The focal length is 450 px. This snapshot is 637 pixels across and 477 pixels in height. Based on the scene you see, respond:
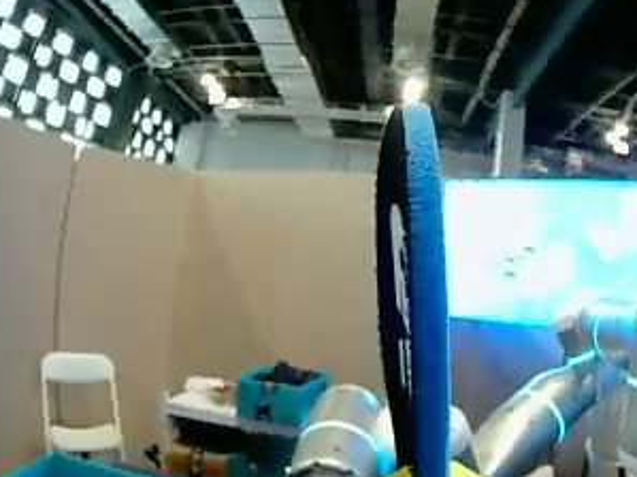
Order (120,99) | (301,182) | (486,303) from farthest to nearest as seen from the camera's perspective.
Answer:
(120,99) → (301,182) → (486,303)

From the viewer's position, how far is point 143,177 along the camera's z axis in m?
2.533

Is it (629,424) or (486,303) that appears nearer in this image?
(629,424)

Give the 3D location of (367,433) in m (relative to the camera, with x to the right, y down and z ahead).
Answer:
(0.049, 0.221, 0.480)

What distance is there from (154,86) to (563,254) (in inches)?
381.77

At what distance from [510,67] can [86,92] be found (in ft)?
26.215

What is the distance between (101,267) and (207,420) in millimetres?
1166

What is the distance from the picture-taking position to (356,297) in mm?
2368

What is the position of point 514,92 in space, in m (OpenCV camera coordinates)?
(3.591, -2.921, 7.796)

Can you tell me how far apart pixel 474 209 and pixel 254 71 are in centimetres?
824.3

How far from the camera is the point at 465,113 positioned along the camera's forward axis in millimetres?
8784

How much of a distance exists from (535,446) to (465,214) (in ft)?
5.146

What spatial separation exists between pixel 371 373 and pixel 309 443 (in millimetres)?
1928

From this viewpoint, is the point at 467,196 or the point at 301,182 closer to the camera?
the point at 467,196

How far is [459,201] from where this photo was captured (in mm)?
2004

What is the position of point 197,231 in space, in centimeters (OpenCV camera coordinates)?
(-75.0, -5.8, 270.4)

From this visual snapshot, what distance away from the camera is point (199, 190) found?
2733mm

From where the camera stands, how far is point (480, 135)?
8.994 m

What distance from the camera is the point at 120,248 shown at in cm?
245.8

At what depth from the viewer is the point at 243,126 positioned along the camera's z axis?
10.378 m

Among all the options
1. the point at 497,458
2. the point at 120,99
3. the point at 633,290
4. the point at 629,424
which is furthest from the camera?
the point at 120,99

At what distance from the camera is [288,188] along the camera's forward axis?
255.1 cm

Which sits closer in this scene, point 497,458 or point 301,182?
point 497,458
